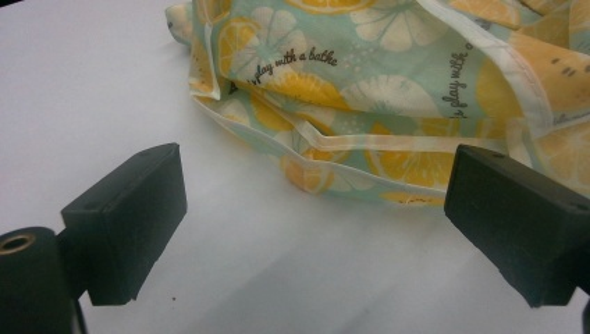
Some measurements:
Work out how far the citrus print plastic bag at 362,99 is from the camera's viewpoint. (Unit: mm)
Around 126 millimeters.
